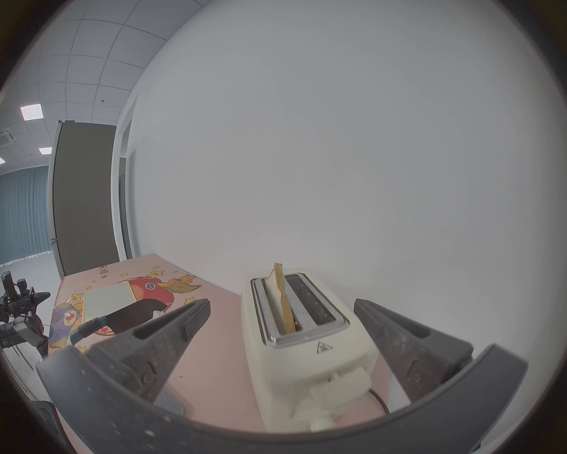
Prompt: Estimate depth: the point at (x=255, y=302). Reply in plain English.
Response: The range from the camera to the point at (x=255, y=302) is 17.9 cm.

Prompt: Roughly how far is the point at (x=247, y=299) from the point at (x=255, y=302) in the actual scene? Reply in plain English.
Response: The direct distance between the point at (x=247, y=299) and the point at (x=255, y=302) works out to 1.2 cm.

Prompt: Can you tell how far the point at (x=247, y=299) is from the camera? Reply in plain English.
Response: The z-distance from the camera to the point at (x=247, y=299) is 18.4 cm.

